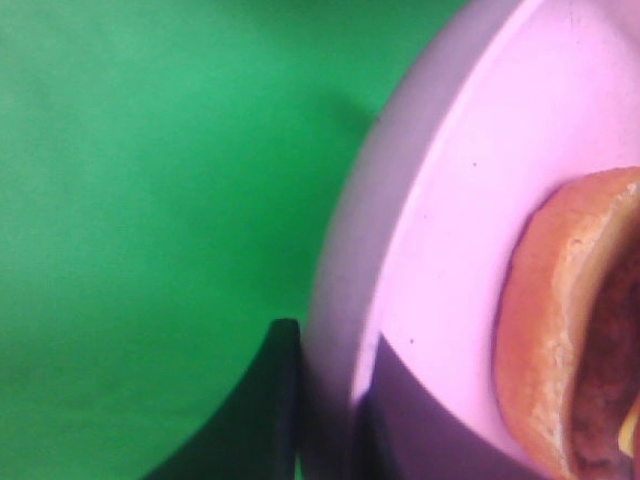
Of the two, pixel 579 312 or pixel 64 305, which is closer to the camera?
pixel 579 312

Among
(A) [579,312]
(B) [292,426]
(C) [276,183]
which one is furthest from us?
(C) [276,183]

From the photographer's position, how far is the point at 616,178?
0.541 ft

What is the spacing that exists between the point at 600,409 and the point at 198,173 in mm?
158

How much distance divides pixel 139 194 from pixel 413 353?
11.8 cm

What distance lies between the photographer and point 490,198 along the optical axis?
0.158m

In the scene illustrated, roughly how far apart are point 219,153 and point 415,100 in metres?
0.133

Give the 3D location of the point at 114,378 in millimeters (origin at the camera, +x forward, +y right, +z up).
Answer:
(219, -81, -54)

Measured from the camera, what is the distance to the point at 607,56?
160 mm

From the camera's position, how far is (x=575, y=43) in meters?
0.153

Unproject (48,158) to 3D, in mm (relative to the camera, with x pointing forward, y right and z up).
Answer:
(181, -90, 27)

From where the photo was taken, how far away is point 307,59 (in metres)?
0.238

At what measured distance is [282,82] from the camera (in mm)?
232

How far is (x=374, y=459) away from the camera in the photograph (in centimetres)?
7.4

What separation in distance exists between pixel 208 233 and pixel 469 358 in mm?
118

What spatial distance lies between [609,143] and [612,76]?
0.073 feet

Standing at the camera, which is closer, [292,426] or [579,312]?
[292,426]

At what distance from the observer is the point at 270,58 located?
225mm

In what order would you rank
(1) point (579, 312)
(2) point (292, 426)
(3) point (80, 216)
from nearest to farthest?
(2) point (292, 426) → (1) point (579, 312) → (3) point (80, 216)

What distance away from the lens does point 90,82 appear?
0.184m

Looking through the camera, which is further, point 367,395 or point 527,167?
point 527,167

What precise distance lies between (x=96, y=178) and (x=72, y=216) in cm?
1.6

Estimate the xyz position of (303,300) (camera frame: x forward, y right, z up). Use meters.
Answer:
(0.273, -0.008, -0.030)
